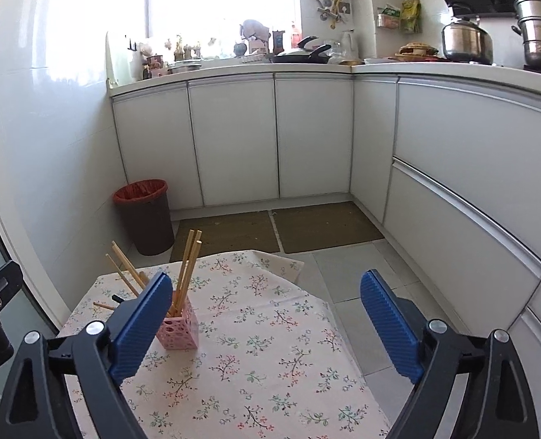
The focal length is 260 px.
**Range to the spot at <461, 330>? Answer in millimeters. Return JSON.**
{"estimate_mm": 593}

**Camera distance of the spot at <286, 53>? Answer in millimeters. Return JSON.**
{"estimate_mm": 1149}

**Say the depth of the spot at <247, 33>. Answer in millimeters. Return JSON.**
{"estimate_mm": 1163}

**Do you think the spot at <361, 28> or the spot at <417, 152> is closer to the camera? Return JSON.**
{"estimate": "spot at <417, 152>"}

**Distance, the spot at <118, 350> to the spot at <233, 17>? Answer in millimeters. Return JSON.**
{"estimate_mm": 1937}

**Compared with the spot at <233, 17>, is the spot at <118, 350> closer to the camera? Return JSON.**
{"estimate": true}

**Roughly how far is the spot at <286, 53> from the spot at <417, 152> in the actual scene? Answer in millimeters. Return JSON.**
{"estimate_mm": 874}

